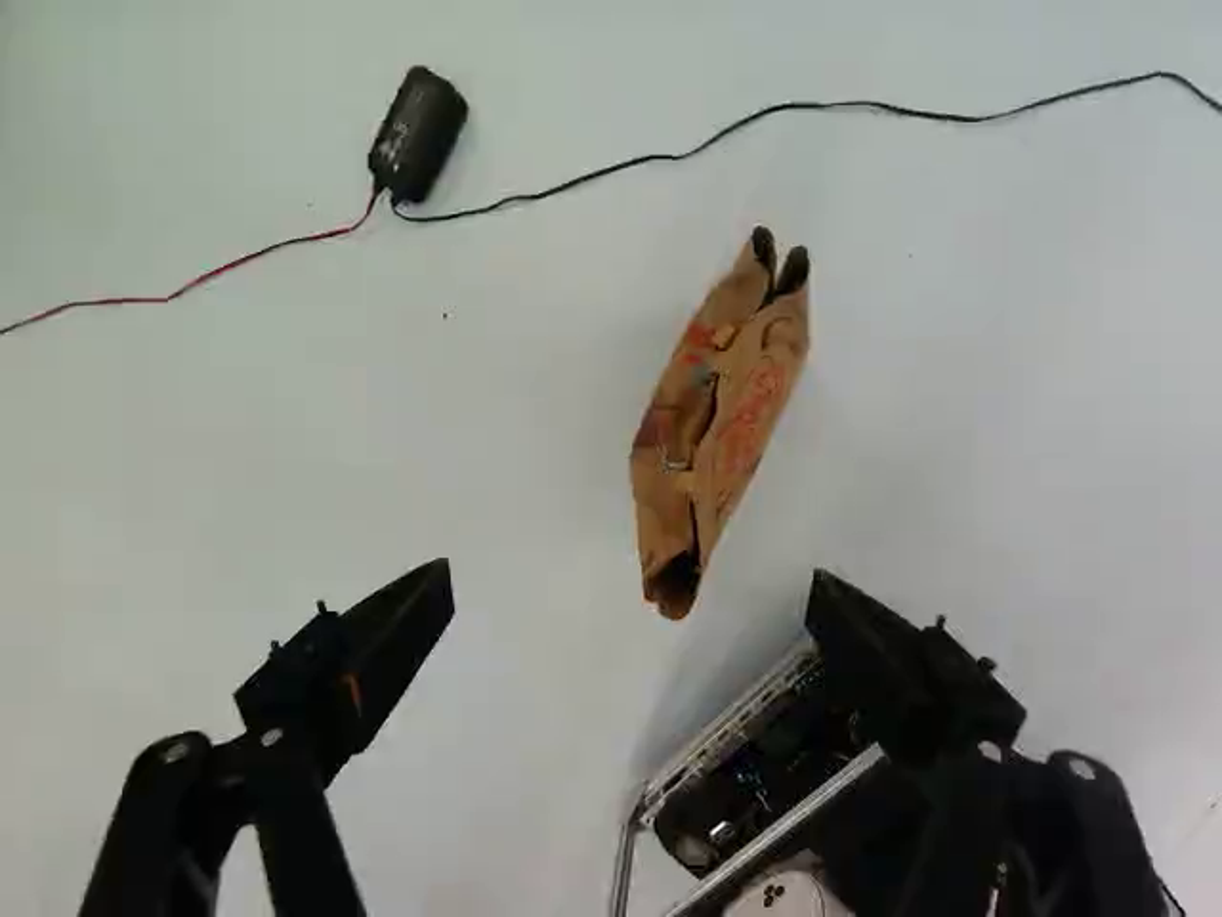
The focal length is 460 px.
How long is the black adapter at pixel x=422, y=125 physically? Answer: 17.9 cm.
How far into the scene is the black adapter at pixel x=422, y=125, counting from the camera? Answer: 69.3 cm.
